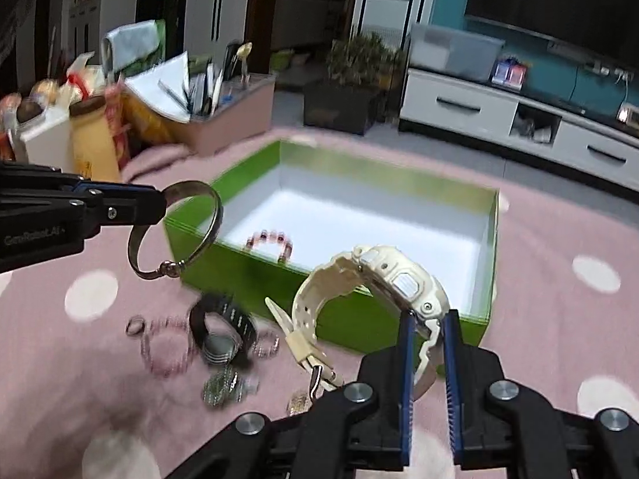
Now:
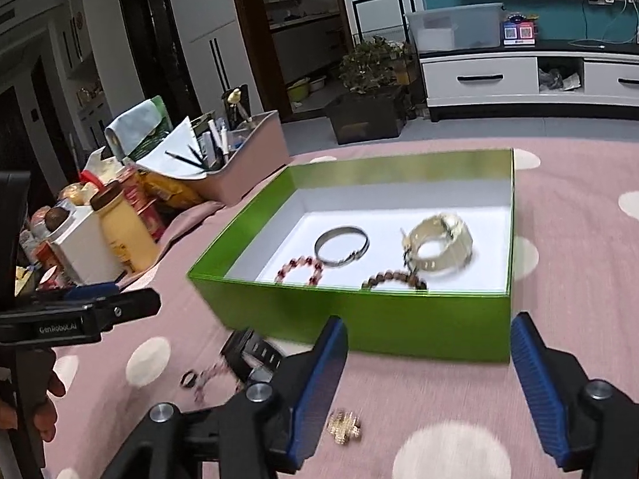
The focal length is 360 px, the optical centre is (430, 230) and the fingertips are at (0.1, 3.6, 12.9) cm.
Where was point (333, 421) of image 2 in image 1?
[294, 401]
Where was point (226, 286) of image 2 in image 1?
[191, 239]
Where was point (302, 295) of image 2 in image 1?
[271, 270]
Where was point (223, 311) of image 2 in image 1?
[184, 264]
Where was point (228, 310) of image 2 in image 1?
[189, 264]
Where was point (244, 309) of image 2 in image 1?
[208, 268]
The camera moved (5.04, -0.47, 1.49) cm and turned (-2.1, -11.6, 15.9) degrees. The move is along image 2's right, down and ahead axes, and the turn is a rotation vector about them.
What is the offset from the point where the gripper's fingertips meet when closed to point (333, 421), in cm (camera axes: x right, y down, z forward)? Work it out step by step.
In image 1: (294, 401)
Lens distortion: significant, but it mostly cancels in the depth
With the camera's turn undone = (294, 401) rotated by (2.1, 11.6, -15.9) degrees = (419, 398)
Disparity in x = 419 − 333 = 86 px
Pixels from centre = 419 − 430 = -11 px
Depth = (focal length × move right − pixels from centre × move ahead) / disparity = (360 × 5.04 − (-11) × 1.49) / 86 = (1814.4 − (-16.39)) / 86 = 1830.79 / 86 = 21.3 cm
Right of the camera ≈ -6.6 cm
Down from the camera ≈ 12.9 cm
Offset = (right, down, depth) − fingertips = (-6.6, 12.9, 21.3) − (0.1, 3.6, 12.9) = (-6.7, 9.3, 8.4) cm
Between the fingers? no
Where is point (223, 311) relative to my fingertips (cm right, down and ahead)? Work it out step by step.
In image 1: (184, 264)
Lens distortion: significant, but it mostly cancels in the depth
With the camera's turn undone = (184, 264) rotated by (2.1, 11.6, -15.9) degrees = (294, 298)
Disparity in x = 294 − 223 = 71 px
Pixels from centre = 294 − 430 = -136 px
Depth = (focal length × move right − pixels from centre × move ahead) / disparity = (360 × 5.04 − (-136) × 1.49) / 71 = (1814.4 − (-202.64)) / 71 = 2017.04 / 71 = 28.4 cm
Right of the camera ≈ -19.0 cm
Down from the camera ≈ 7.4 cm
Offset = (right, down, depth) − fingertips = (-19.0, 7.4, 28.4) − (0.1, 3.6, 12.9) = (-19.1, 3.8, 15.5) cm
Between the fingers? no
